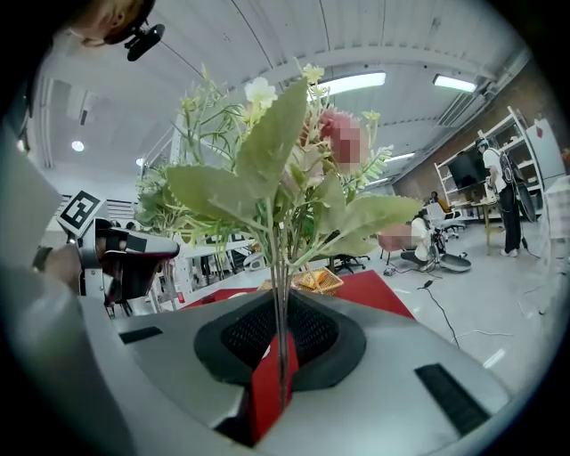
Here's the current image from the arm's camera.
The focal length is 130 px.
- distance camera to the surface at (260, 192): 10cm
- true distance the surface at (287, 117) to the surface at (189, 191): 8cm
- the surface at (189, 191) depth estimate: 8cm
